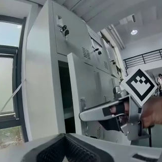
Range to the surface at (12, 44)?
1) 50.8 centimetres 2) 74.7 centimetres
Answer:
2) 74.7 centimetres
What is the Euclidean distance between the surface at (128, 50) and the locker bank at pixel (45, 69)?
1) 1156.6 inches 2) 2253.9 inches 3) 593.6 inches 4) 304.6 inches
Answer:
4) 304.6 inches
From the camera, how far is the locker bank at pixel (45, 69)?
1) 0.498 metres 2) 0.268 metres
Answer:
2) 0.268 metres
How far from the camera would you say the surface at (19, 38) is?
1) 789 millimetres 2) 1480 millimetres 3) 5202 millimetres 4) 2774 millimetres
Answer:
1) 789 millimetres
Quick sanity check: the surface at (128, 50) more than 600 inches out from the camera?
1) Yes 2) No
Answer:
2) No
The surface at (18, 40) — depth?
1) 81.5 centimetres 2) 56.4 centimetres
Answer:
1) 81.5 centimetres
